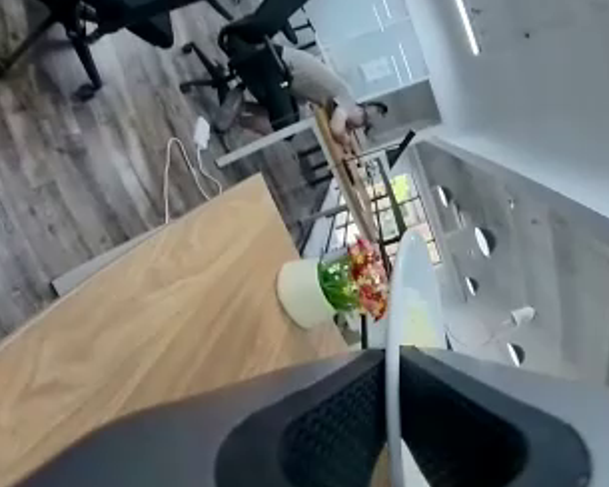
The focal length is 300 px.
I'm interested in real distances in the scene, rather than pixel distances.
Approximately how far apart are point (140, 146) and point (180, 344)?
4.460 ft

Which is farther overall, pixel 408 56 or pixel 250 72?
pixel 408 56

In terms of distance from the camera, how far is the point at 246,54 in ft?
5.368

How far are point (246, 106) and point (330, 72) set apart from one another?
2.053 feet

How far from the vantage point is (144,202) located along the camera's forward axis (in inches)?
52.76

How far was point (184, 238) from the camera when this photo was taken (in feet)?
1.218

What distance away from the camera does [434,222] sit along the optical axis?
23.316ft

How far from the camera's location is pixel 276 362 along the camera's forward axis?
0.464 meters

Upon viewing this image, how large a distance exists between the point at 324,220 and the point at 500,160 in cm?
208.4

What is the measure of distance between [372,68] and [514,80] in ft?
8.056

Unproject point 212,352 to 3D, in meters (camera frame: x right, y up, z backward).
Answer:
(-0.107, -0.124, -0.351)

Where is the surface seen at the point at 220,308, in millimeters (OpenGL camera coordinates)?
(-107, -82, -394)

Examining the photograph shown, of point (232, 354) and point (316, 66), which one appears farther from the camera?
point (316, 66)

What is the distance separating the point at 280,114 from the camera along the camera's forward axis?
180.3cm

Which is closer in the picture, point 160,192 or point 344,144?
point 160,192

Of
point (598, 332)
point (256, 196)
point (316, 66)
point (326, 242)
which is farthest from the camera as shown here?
point (598, 332)

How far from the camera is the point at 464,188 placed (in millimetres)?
6441

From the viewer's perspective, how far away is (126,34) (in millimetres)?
1350

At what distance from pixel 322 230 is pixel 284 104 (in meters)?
1.730

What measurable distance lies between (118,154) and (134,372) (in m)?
1.279

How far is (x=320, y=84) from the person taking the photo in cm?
184.6

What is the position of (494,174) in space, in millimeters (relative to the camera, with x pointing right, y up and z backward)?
(2006, 713, -2739)

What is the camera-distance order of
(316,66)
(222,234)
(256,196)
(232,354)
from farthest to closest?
1. (316,66)
2. (256,196)
3. (222,234)
4. (232,354)
